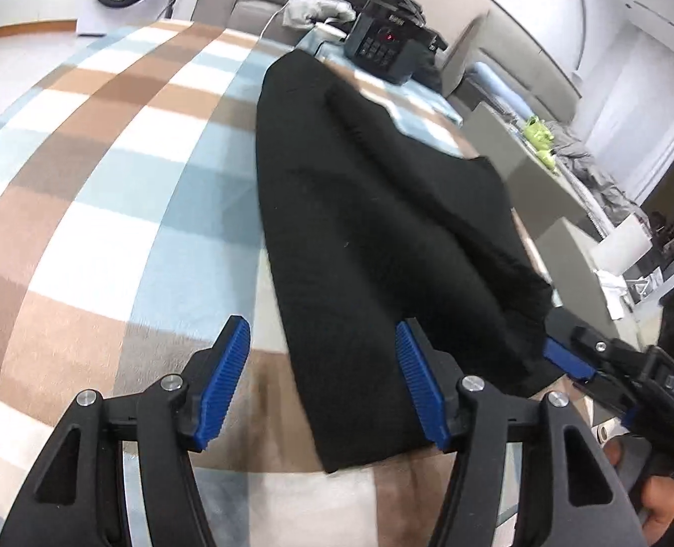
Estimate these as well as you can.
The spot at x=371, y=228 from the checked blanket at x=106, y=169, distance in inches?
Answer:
6.9
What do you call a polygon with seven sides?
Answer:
A heptagon
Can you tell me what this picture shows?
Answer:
A black gripper with blue pads reaches toward a piece of black fabric on a checked cloth, with a second gripper at the right and a cluttered room behind.
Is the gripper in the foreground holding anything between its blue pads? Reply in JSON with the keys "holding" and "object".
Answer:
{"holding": false, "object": null}
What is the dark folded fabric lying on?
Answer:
It is lying on a checked cloth with brown, blue and white squares.
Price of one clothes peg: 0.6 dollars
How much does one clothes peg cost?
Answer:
One clothes peg costs 0.6 dollars.
